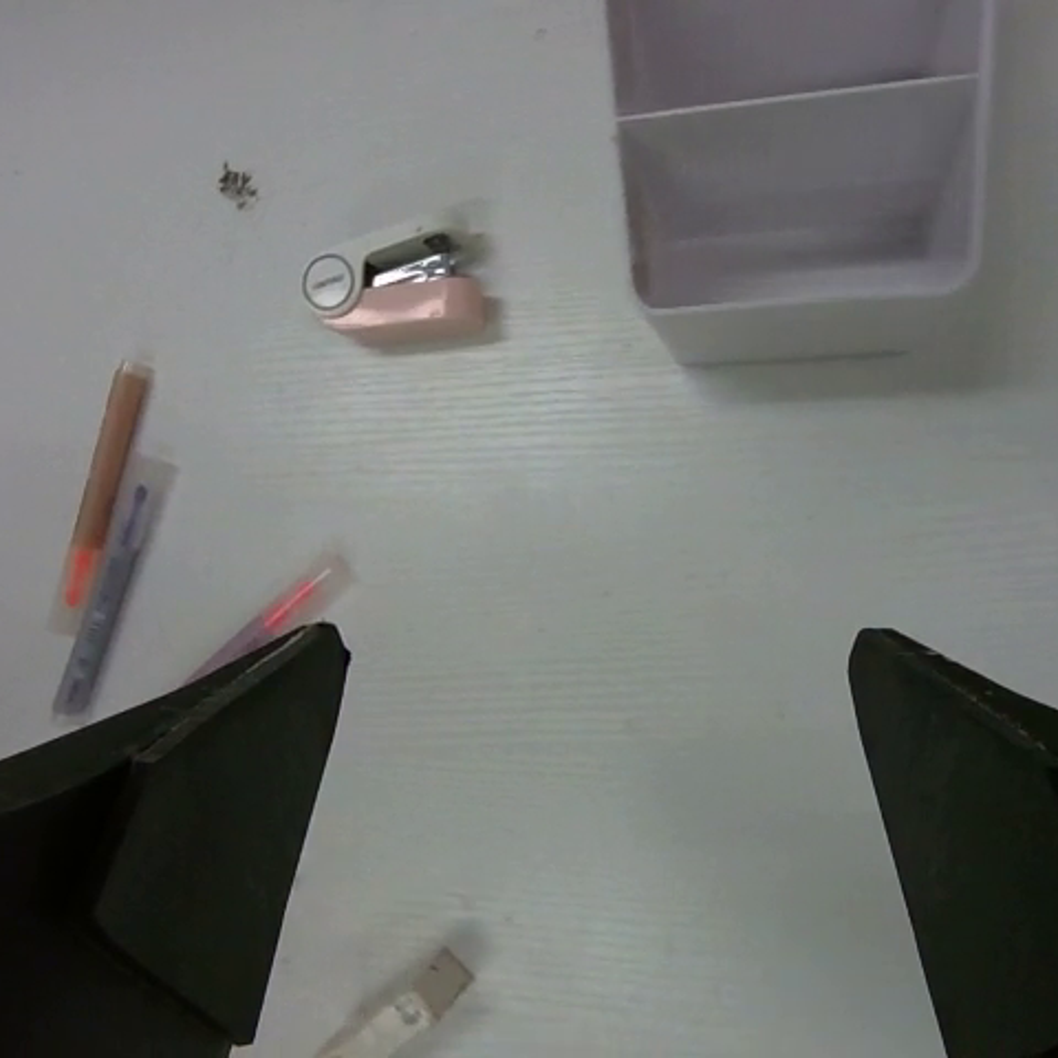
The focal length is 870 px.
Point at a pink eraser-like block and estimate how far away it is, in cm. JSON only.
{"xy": [406, 314], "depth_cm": 31.4}
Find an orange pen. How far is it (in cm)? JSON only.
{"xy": [126, 397], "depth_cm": 36.0}
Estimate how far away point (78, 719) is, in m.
0.365
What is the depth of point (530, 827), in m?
0.319
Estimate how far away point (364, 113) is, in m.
0.348
